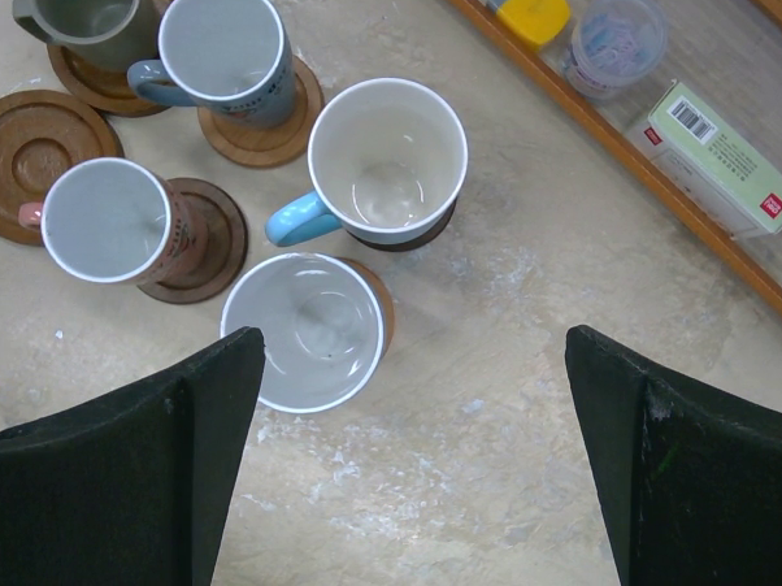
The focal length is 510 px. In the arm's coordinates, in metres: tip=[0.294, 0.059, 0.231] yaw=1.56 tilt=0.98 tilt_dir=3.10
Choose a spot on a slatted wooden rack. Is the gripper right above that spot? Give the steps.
Slatted wooden rack: pixel (531, 65)
Spot straight below the gripper: (403, 329)
Offset right in the picture: about 0.089 m
Offset up in the picture: about 0.183 m
Picture right, in the arm's axes = (cos(yaw), sin(yaw)) = (cos(1.56), sin(1.56)) = (0.011, 1.000)
Picture up, in the arm's axes = (-sin(yaw), cos(yaw)) = (-1.000, 0.011)
Move = offset right * picture right + offset up * picture up = 0.089 * (0.011, 1.000) + 0.183 * (-1.000, 0.011) = (-0.182, 0.091) m
New position = tip + move = (0.294, 0.059) + (-0.182, 0.091) = (0.112, 0.150) m
Length of the move = sqrt((-0.182)^2 + 0.091^2) = 0.203 m
Lined up (within 0.02 m)? 0.203 >= 0.02, so no
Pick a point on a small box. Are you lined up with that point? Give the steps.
Small box: pixel (690, 143)
Spot straight below the gripper: (403, 329)
Offset right in the picture: about 0.185 m
Offset up in the picture: about 0.119 m
Picture right, in the arm's axes = (cos(yaw), sin(yaw)) = (cos(1.56), sin(1.56)) = (0.011, 1.000)
Picture up, in the arm's axes = (-sin(yaw), cos(yaw)) = (-1.000, 0.011)
Move = offset right * picture right + offset up * picture up = 0.185 * (0.011, 1.000) + 0.119 * (-1.000, 0.011) = (-0.117, 0.186) m
New position = tip + move = (0.294, 0.059) + (-0.117, 0.186) = (0.177, 0.245) m
Length of the move = sqrt((-0.117)^2 + 0.186^2) = 0.220 m
Lined up (within 0.02 m)? 0.220 >= 0.02, so no
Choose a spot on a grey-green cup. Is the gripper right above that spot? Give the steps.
Grey-green cup: pixel (92, 8)
Spot straight below the gripper: (403, 329)
Offset right in the picture: about -0.215 m
Offset up in the picture: about 0.221 m
Picture right, in the arm's axes = (cos(yaw), sin(yaw)) = (cos(1.56), sin(1.56)) = (0.011, 1.000)
Picture up, in the arm's axes = (-sin(yaw), cos(yaw)) = (-1.000, 0.011)
Move = offset right * picture right + offset up * picture up = -0.215 * (0.011, 1.000) + 0.221 * (-1.000, 0.011) = (-0.223, -0.213) m
New position = tip + move = (0.294, 0.059) + (-0.223, -0.213) = (0.071, -0.154) m
Length of the move = sqrt((-0.223)^2 + (-0.213)^2) = 0.308 m
Lined up (within 0.02 m)? 0.308 >= 0.02, so no
